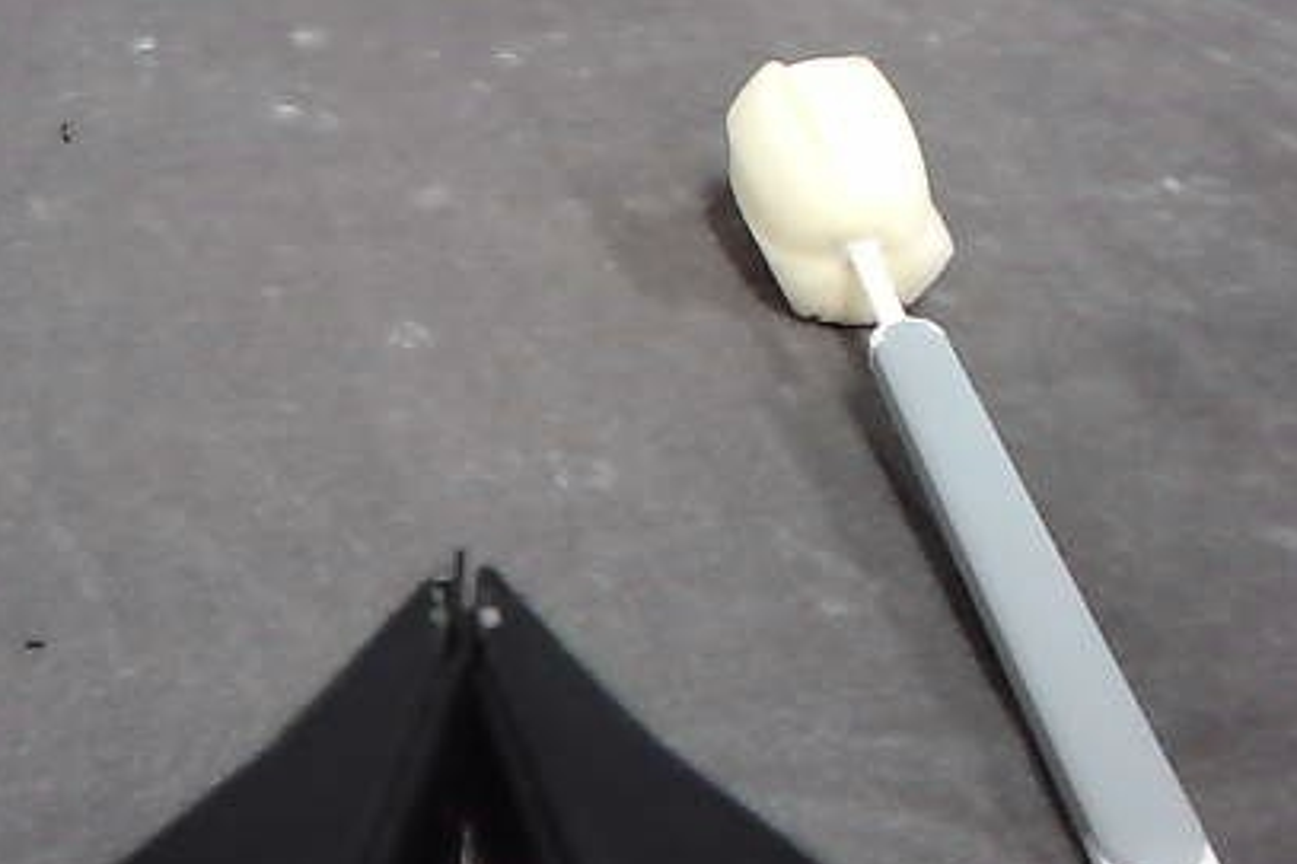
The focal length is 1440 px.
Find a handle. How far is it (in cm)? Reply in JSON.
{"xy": [1136, 824], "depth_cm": 25.2}
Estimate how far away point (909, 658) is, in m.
0.299
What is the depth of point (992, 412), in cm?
37.9
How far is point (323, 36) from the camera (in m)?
0.586
